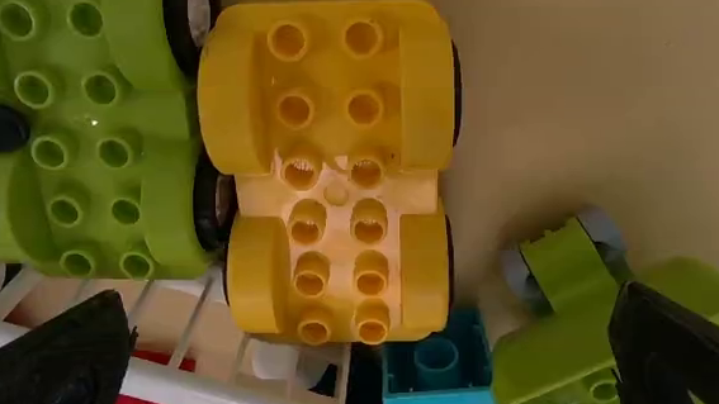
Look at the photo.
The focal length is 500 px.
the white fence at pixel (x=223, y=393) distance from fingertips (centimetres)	6
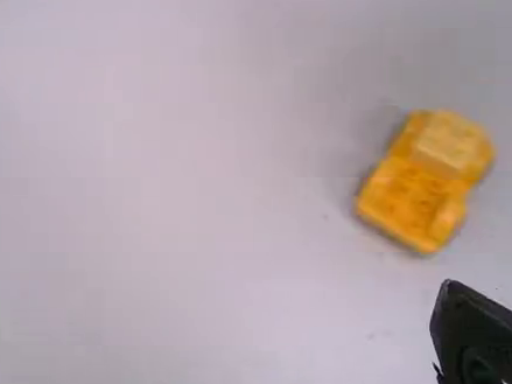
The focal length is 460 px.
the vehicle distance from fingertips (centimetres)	23
